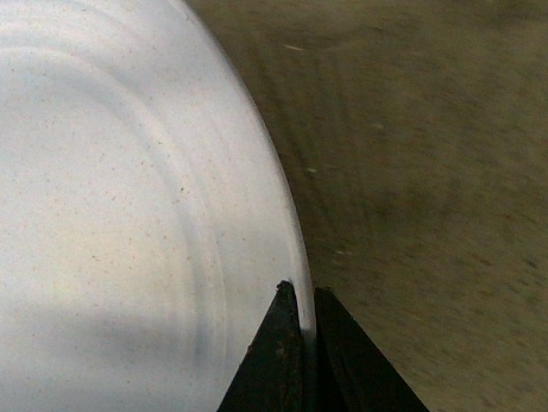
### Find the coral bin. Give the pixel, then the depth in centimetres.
not in the image

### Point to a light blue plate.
(52, 205)

